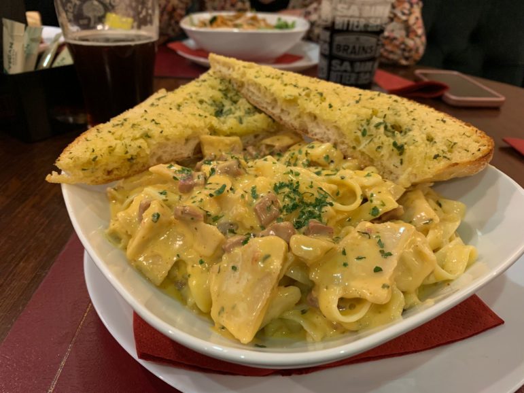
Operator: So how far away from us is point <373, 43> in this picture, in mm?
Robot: 775
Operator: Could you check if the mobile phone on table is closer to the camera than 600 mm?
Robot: No.
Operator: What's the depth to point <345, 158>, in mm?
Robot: 569
